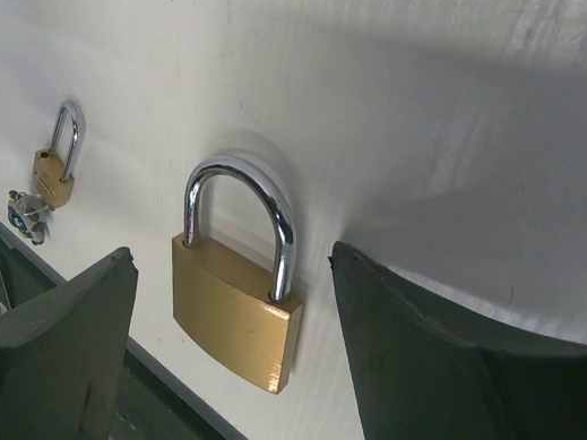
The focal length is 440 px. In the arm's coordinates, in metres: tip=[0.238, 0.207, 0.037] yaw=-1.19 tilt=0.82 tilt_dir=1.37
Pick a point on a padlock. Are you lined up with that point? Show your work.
Padlock: pixel (234, 315)
Spot straight below the gripper: (266, 233)
Gap right in the image ≈ -0.010 m
Gap up in the image ≈ -0.041 m
Image right, in the arm's axes = (cos(yaw), sin(yaw)) = (cos(-1.19), sin(-1.19)) = (0.372, -0.928)
Image up, in the arm's axes = (-sin(yaw), cos(yaw)) = (0.928, 0.372)
Move = gap right * image right + gap up * image up = -0.010 * (0.372, -0.928) + (-0.041) * (0.928, 0.372) = (-0.042, -0.006) m
New position = tip + move = (0.238, 0.207) + (-0.042, -0.006) = (0.196, 0.201) m
Distance to move = sqrt((-0.042)^2 + (-0.006)^2) = 0.042 m
Lined up (within 0.02 m)? 0.042 >= 0.02, so no
